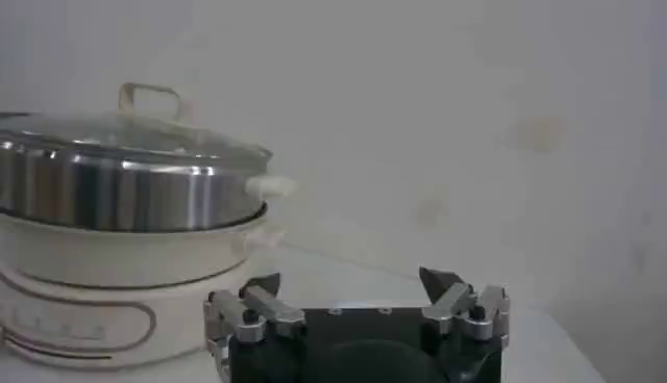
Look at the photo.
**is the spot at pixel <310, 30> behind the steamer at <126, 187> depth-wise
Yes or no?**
Yes.

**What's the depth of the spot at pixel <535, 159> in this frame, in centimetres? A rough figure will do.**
59 centimetres or so.

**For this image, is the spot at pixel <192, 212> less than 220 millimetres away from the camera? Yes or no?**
No.

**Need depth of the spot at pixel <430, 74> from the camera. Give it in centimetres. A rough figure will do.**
Approximately 61 centimetres.

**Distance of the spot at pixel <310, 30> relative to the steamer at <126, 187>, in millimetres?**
About 496 millimetres, straight-line.

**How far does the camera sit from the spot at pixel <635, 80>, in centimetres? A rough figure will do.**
Roughly 53 centimetres.

